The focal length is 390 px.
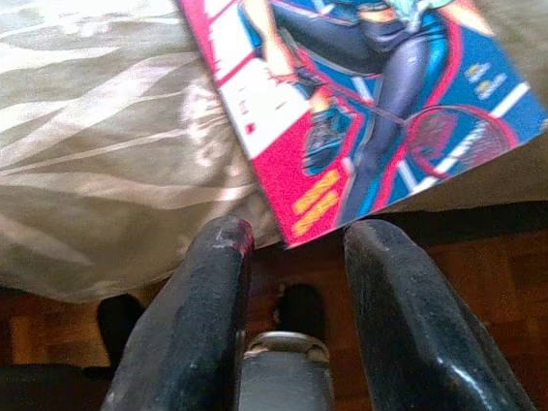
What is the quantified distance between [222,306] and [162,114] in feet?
0.568

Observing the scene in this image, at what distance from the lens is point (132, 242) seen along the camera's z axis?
0.245 m

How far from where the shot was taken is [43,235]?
0.230 meters

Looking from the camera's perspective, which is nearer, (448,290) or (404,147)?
(448,290)

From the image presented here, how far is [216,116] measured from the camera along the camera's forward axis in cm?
21.0

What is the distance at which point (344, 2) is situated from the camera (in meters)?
0.200

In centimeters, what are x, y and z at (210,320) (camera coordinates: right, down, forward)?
(-1.0, 1.8, 5.9)

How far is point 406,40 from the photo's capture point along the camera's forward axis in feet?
0.632

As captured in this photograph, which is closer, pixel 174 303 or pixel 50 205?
pixel 174 303

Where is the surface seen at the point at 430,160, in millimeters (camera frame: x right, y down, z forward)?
(78, -22, 189)

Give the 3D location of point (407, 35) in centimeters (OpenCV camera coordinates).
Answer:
(6.7, -8.6, 19.2)

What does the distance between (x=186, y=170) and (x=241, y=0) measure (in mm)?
97

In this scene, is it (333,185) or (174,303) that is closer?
(174,303)

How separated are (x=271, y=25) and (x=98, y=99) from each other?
0.338ft

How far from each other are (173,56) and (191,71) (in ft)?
0.041

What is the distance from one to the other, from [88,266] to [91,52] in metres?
0.136

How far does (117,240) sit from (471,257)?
61.8 cm

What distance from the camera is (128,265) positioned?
26.3 centimetres

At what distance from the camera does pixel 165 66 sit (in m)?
0.210

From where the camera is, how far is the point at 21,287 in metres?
0.265

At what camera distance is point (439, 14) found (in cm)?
19.0
